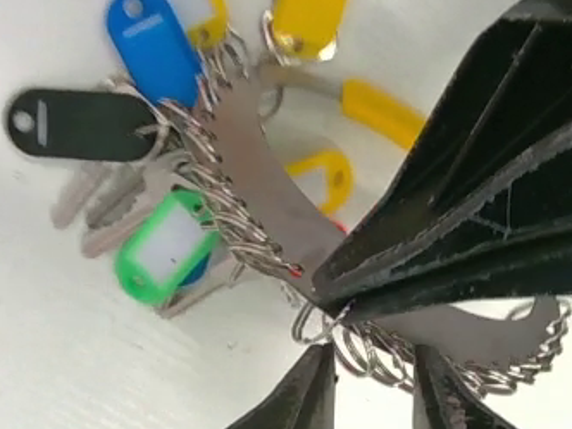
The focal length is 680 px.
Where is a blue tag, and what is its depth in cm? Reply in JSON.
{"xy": [147, 31], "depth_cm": 20.9}
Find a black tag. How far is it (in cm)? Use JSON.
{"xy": [66, 124], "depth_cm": 21.3}
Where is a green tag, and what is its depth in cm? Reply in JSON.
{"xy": [176, 236], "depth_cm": 22.4}
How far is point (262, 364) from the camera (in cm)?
24.7
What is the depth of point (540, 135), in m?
0.131
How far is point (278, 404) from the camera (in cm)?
10.6
